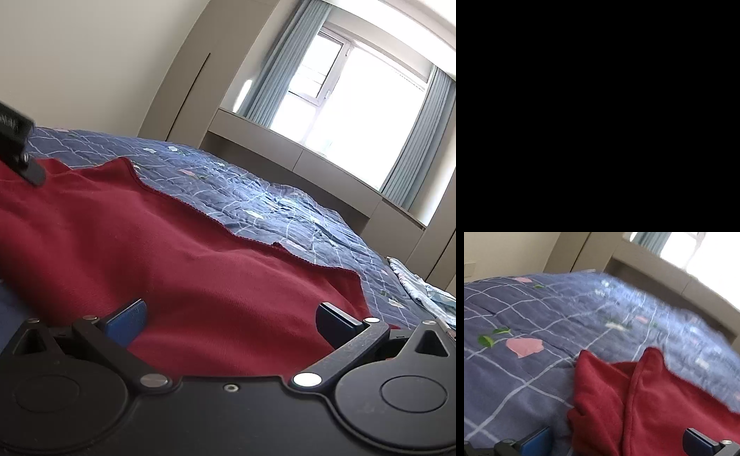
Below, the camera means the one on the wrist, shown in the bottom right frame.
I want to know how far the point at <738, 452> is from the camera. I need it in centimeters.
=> 7.1 centimeters
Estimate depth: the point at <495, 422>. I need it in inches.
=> 4.9 inches
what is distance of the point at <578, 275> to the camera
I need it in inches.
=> 31.4 inches
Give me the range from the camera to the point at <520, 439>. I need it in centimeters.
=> 12.3 centimeters
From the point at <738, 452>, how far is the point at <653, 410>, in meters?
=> 0.140 meters
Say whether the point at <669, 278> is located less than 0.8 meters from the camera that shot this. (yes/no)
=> no
